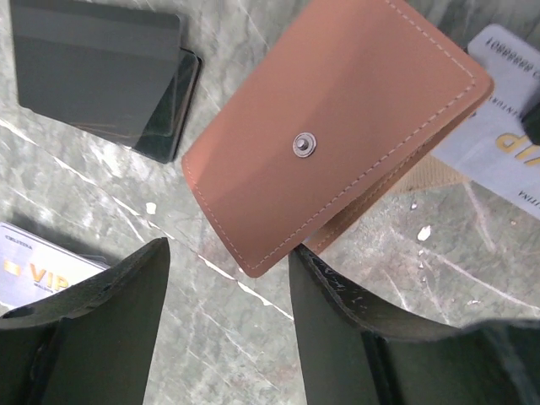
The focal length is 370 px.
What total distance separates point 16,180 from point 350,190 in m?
0.20

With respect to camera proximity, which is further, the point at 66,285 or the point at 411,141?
the point at 66,285

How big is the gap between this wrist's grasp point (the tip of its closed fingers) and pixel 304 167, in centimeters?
4.6

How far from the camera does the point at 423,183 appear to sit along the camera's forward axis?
0.17 meters

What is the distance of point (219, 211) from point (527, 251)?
14.6 cm

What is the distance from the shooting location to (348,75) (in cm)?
12.1

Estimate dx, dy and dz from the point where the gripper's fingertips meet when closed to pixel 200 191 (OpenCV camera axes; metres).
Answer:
(-0.013, -0.023, 0.007)

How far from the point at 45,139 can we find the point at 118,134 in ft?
0.17

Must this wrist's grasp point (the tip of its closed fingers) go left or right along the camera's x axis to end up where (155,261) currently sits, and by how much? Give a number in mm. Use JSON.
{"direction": "left", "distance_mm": 22}

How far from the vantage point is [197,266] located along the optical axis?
0.21 metres

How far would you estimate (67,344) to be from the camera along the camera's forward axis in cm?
6.1

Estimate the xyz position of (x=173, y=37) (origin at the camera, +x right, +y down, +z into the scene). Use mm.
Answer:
(-43, -73, 159)

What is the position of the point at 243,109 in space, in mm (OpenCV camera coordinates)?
(-11, -37, 144)

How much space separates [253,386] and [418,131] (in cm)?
19.8

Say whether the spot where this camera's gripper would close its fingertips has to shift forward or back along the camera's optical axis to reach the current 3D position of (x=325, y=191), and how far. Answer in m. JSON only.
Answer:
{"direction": "back", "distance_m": 0.023}

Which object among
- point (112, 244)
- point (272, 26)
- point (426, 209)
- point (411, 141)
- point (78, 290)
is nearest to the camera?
point (78, 290)

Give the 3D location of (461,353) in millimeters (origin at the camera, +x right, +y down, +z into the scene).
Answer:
(20, 16, 40)

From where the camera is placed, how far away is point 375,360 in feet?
0.18

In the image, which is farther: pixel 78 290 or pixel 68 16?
pixel 68 16

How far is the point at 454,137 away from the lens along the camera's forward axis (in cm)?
15.8

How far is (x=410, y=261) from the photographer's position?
0.621 feet

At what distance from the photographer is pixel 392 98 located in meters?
0.11

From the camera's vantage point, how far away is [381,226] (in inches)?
7.27

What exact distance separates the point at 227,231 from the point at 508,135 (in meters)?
0.12

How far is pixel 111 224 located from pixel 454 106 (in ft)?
0.59

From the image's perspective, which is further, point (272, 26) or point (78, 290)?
point (272, 26)

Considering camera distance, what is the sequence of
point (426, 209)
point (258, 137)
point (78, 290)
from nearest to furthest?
point (78, 290) < point (258, 137) < point (426, 209)
